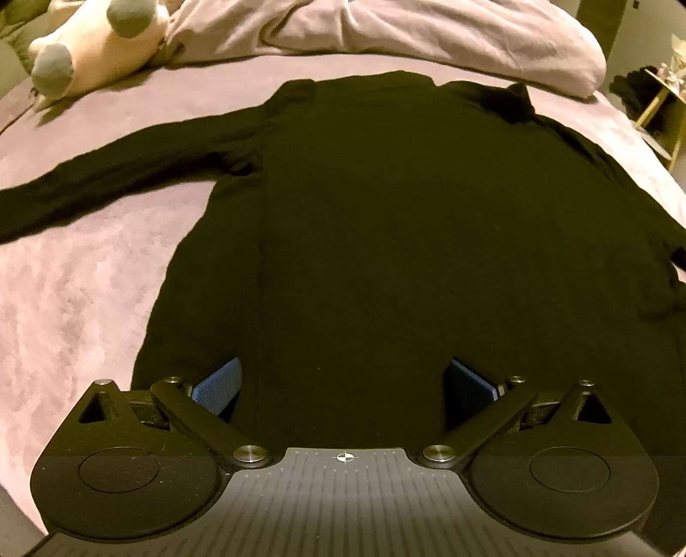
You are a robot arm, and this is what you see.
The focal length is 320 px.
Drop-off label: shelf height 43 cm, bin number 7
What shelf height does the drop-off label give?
43 cm

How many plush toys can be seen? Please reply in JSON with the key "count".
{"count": 1}

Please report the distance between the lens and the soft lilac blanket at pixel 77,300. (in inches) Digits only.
6.5

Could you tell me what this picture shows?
A dark long-sleeved garment is spread out on a bed with pale pinkish bedding, with a plush toy near the top left and a gripper's two jaws in the foreground.

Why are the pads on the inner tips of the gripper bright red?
They're blue, not red.

